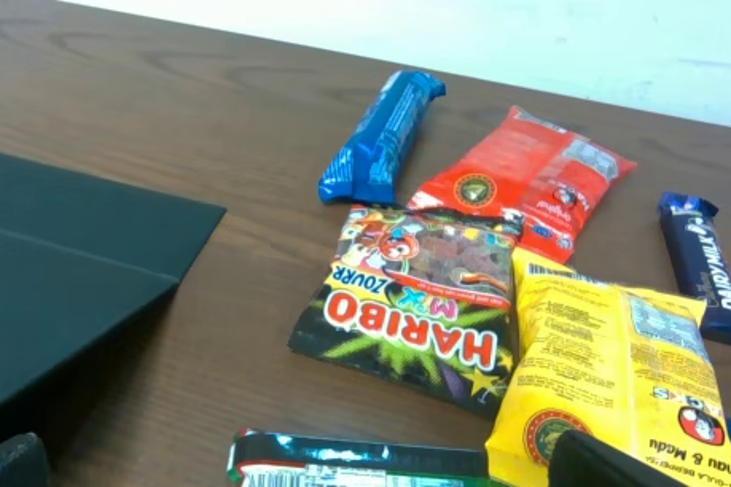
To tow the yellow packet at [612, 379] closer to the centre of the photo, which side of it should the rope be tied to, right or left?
left
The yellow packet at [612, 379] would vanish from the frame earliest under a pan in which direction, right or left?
left
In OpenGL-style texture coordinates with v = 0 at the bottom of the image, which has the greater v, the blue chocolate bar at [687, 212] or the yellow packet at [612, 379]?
the blue chocolate bar
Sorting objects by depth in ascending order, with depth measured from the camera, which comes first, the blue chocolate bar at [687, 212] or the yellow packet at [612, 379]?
the yellow packet
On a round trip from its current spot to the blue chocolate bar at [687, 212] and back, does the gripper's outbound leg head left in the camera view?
no
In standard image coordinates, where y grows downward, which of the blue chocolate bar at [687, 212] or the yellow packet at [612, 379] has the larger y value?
the yellow packet
